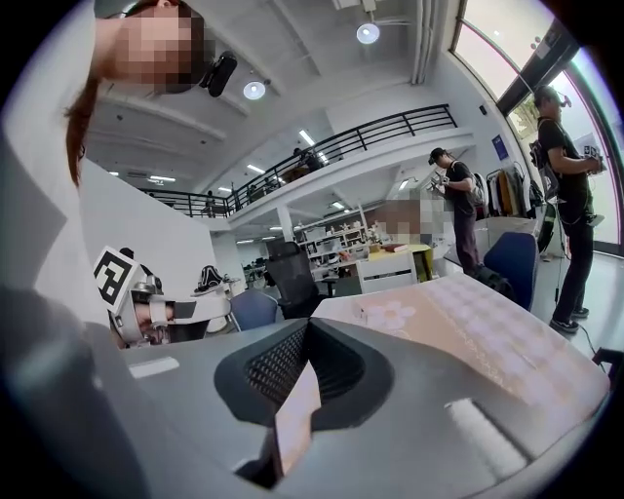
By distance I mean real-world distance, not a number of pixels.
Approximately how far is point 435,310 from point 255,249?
7.717 meters

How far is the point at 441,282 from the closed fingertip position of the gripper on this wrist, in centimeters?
70.8

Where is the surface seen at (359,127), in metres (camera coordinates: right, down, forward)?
(1.227, -3.043, 3.036)

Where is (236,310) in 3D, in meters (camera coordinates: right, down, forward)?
(-0.509, 0.434, 0.904)

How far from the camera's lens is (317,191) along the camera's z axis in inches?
145.96

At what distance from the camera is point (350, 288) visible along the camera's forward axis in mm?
3007

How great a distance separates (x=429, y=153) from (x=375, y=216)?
409.3cm

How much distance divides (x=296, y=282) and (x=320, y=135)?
614.2 cm

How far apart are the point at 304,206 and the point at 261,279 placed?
414.3cm

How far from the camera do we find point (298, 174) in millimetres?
4257

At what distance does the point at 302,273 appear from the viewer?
164.4cm

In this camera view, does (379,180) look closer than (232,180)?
Yes

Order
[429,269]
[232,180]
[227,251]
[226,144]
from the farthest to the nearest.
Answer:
[232,180] → [227,251] → [226,144] → [429,269]

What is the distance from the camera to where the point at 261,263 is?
7176 mm

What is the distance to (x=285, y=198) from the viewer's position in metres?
3.919

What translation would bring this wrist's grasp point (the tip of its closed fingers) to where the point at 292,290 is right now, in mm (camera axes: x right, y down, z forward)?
(-195, 417, 1430)

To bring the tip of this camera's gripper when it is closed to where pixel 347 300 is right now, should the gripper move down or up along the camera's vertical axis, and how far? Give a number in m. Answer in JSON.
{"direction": "down", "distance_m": 0.205}

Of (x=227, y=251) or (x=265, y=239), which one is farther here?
(x=265, y=239)

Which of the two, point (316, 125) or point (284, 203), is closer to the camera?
point (284, 203)

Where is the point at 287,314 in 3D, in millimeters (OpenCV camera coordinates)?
(-217, 615, 1270)

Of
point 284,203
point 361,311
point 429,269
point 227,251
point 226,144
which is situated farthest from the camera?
point 227,251

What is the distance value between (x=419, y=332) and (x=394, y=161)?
3.642 meters

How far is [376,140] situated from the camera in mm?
3020

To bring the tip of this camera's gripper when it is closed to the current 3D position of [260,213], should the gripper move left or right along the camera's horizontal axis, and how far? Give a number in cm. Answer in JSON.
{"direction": "left", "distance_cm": 153.0}

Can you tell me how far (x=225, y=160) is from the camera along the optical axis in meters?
4.813

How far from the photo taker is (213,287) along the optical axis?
2354mm

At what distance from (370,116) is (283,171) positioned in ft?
9.908
